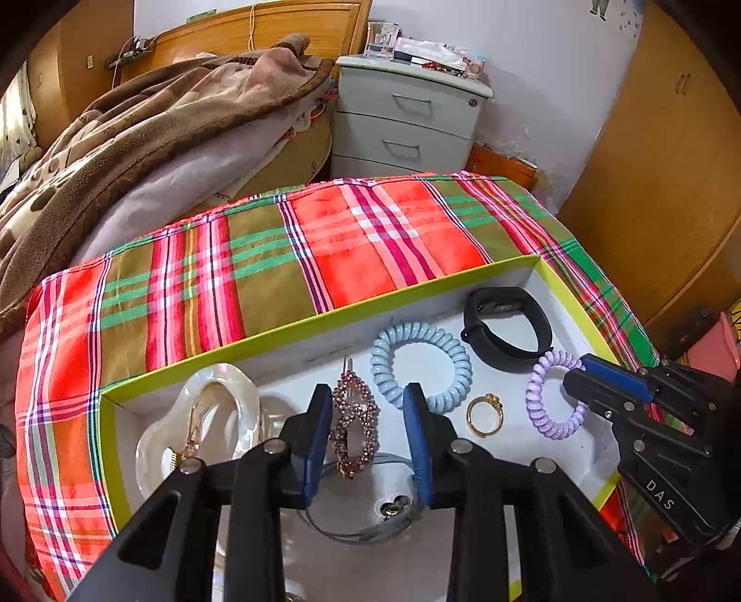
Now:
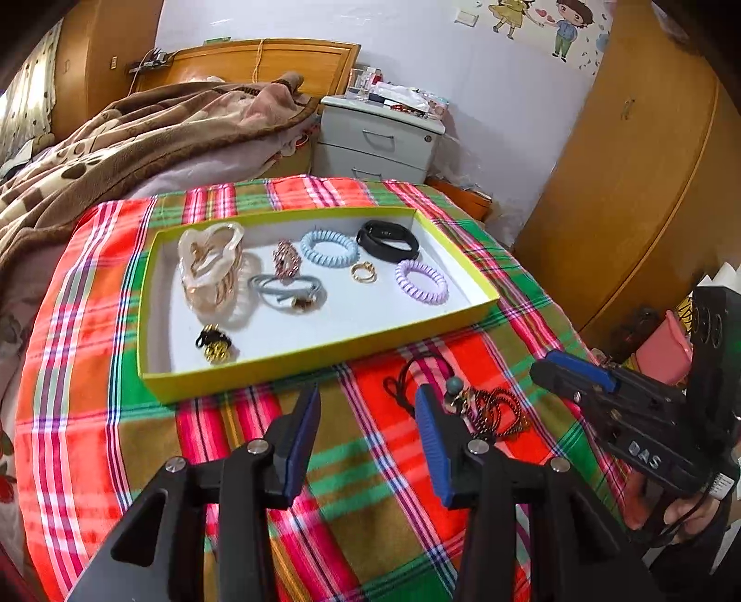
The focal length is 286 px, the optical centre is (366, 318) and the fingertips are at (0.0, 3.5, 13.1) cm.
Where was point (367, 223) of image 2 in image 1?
[474, 297]
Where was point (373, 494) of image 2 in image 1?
out of view
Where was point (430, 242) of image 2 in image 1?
[556, 310]
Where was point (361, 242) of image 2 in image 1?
[469, 339]
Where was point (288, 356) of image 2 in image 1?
out of view
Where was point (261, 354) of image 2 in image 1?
out of view
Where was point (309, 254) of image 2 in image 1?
[388, 390]
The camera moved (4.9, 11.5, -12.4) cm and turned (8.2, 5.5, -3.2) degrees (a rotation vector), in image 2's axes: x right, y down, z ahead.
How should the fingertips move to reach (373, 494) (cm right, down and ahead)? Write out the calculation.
Match in image 1: out of view, so can't triangulate
Depth ≈ 14.0 cm
Right of the camera ≈ 0.4 cm
Down from the camera ≈ 10.0 cm
Offset = (right, down, depth) - fingertips = (0.4, 10.0, 14.0) - (0.0, 3.5, 13.1) = (0.4, 6.5, 0.9) cm
Between the fingers? no
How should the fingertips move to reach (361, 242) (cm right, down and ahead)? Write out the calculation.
Match in image 1: (469, 339)
Lens distortion: small
With the camera's turn undone = (469, 339) rotated by (-8.2, -5.5, 3.2) degrees = (438, 385)
Parallax in y = 385 - 242 = 143 px
Pixels from centre = 385 - 318 = 67 px
Depth = (focal length × move down - pixels from centre × move ahead) / parallax = (286 × 11.5 - 67 × (-12.4)) / 143 = (3289 - (-830.8)) / 143 = 4119.8 / 143 = 28.8 cm
Right of the camera ≈ -0.6 cm
Down from the camera ≈ -7.9 cm
Offset = (right, down, depth) - fingertips = (-0.6, -7.9, 28.8) - (0.0, 3.5, 13.1) = (-0.6, -11.4, 15.7) cm
Between the fingers? no
